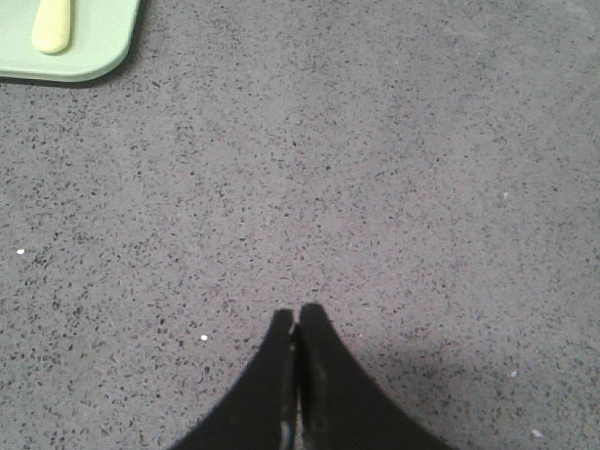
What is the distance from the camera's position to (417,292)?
0.265 metres

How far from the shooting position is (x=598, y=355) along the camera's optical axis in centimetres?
26.1

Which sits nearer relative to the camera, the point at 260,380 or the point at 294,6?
the point at 260,380

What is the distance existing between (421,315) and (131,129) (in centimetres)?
20.2

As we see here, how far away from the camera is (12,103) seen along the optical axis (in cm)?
29.2

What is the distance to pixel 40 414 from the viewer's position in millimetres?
216

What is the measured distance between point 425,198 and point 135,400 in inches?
7.63

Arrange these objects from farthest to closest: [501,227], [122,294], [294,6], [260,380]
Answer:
[294,6]
[501,227]
[122,294]
[260,380]

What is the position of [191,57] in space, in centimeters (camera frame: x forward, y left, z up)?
(32.6, 7.4, 11.5)

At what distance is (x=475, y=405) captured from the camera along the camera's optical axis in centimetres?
24.1

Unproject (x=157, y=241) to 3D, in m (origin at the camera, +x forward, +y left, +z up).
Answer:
(0.261, 0.077, -0.009)

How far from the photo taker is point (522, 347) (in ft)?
0.844

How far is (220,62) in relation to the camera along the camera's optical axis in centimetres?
32.7

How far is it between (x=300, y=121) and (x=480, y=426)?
0.655ft

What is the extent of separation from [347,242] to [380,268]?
0.023 metres

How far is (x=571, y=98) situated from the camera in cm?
34.9

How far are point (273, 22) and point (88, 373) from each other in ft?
0.862

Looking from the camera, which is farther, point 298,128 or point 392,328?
point 298,128

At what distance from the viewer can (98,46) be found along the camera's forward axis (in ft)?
1.023

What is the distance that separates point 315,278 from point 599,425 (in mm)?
158

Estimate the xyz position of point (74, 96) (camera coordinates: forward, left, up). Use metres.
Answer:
(0.300, 0.141, 0.081)

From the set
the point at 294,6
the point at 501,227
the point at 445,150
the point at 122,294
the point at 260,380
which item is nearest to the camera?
the point at 260,380

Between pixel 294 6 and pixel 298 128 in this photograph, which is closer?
pixel 298 128
